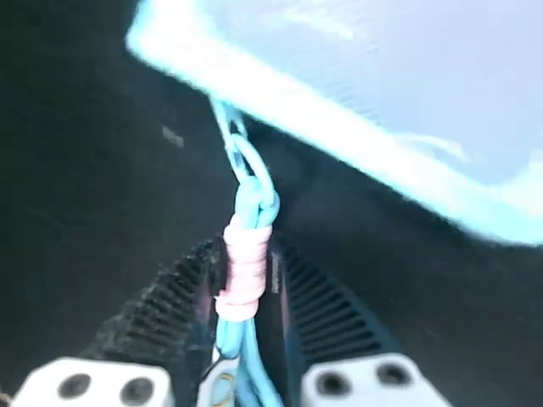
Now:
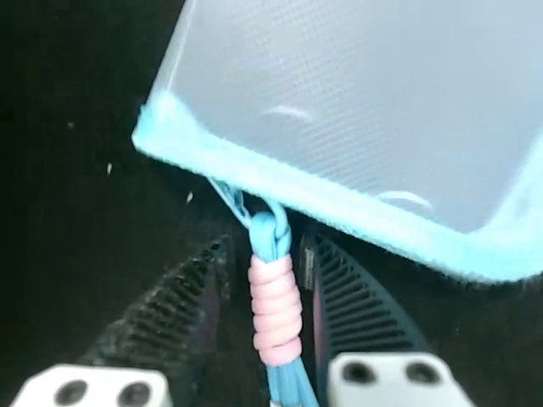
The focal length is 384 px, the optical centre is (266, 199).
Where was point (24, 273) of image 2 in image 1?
[73, 241]
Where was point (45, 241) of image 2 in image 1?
[90, 210]
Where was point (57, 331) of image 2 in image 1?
[115, 293]
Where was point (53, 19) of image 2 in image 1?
out of view
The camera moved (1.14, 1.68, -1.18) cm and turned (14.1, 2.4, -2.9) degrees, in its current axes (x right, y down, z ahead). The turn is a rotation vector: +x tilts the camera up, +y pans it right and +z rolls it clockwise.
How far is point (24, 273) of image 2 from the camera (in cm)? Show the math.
In image 1: (73, 241)
Lens distortion: small
With the camera's turn undone = (73, 241) rotated by (-14.1, -2.4, 2.9) degrees = (36, 332)
Parallax in y = 332 − 273 = 59 px
Pixels from centre = 332 − 199 = 133 px
Depth = (focal length × move down − pixels from centre × move ahead) ÷ parallax = (384 × 1.68 − 133 × (-1.18)) ÷ 59 = (645.12 − (-156.94)) ÷ 59 = 802.06 ÷ 59 = 13.6 cm
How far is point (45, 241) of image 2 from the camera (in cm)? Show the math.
In image 1: (90, 210)
Lens distortion: small
With the camera's turn undone = (90, 210) rotated by (-14.1, -2.4, 2.9) degrees = (60, 298)
Parallax in y = 298 − 241 = 57 px
Pixels from centre = 298 − 199 = 99 px
Depth = (focal length × move down − pixels from centre × move ahead) ÷ parallax = (384 × 1.68 − 99 × (-1.18)) ÷ 57 = (645.12 − (-116.82)) ÷ 57 = 761.94 ÷ 57 = 13.4 cm
